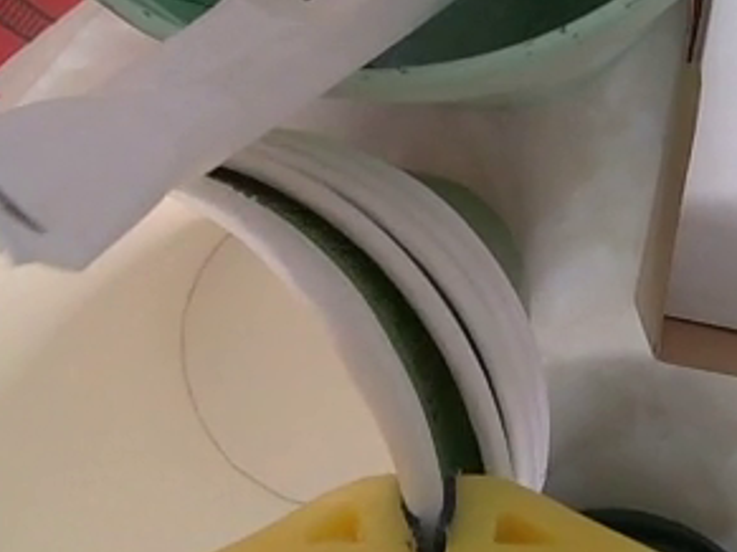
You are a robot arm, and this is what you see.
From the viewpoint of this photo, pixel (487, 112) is 0.26m away.
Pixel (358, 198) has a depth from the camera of 0.11m.
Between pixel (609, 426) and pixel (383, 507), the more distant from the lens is pixel (609, 426).
